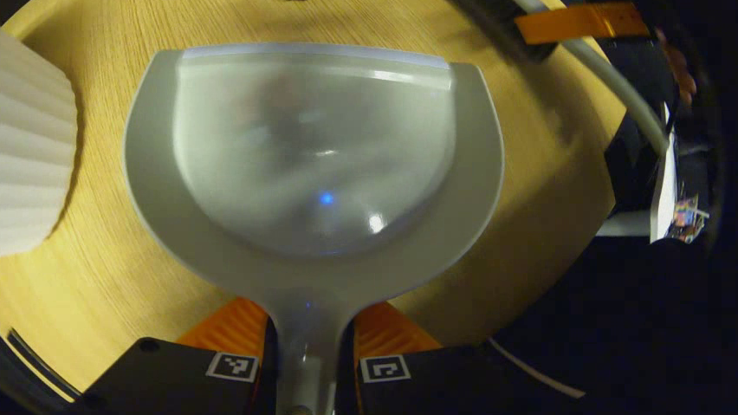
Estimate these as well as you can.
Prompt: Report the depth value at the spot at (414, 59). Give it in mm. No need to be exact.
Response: 157 millimetres

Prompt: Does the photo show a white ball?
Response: Nope

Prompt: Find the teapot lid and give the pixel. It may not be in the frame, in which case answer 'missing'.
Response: missing

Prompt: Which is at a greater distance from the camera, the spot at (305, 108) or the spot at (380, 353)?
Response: The spot at (305, 108)

